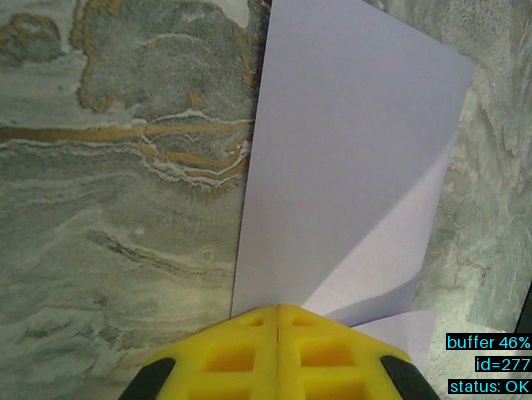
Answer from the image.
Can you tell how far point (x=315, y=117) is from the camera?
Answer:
Roughly 8.8 cm.
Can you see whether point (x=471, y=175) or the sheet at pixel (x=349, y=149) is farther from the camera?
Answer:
Point (x=471, y=175).
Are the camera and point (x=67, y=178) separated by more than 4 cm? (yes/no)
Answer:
Yes.
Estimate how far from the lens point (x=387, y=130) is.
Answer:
Roughly 11.1 cm.
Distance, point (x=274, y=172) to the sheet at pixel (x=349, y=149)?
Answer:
Roughly 3.0 cm.
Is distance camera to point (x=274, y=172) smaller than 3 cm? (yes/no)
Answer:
No.
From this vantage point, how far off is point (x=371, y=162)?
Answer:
Roughly 10.8 cm.
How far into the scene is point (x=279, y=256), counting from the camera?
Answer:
Roughly 9.0 cm.
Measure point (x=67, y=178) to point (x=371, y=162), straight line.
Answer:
Roughly 8.7 cm.
